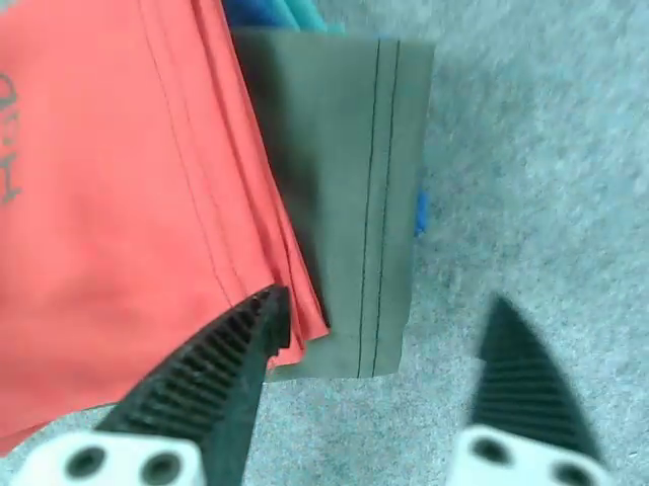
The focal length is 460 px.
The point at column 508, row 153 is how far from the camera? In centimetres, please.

22.4 cm

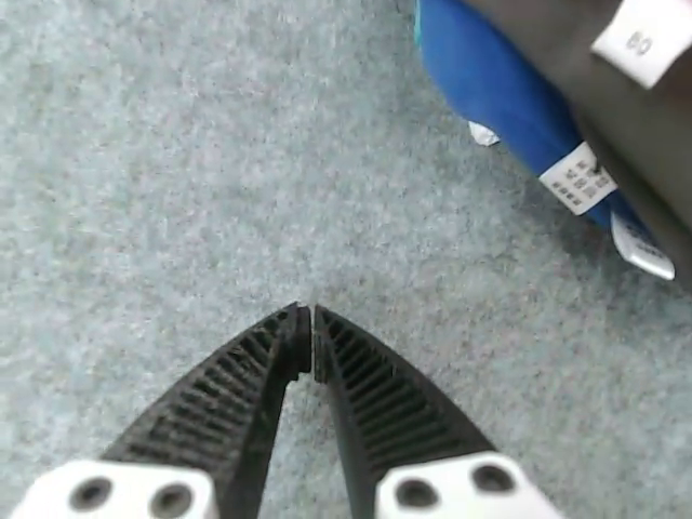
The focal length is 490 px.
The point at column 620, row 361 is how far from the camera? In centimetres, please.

14.3 cm

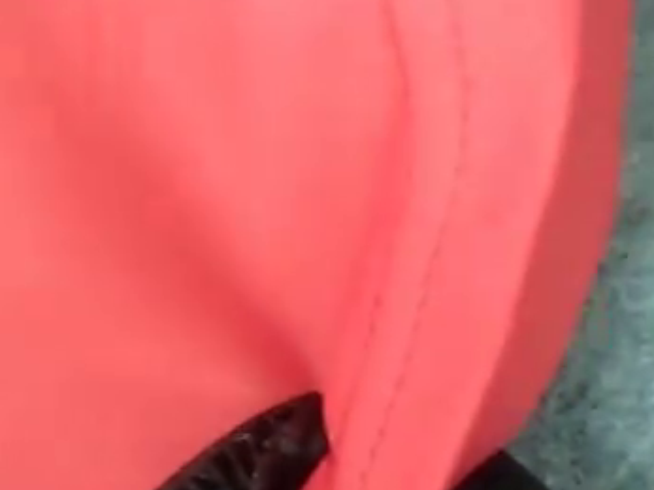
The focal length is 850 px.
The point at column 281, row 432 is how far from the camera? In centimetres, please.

11.6 cm

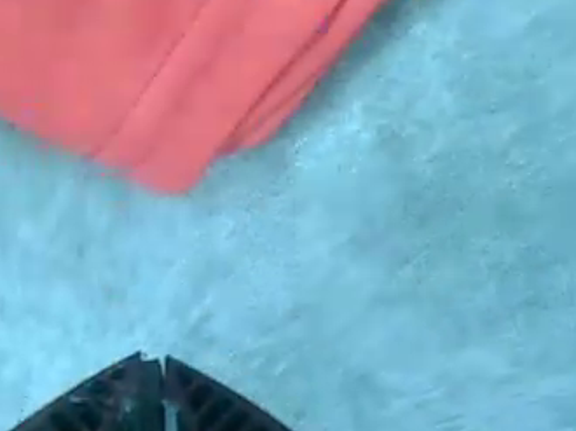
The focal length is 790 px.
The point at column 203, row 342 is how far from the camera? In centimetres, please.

19.5 cm

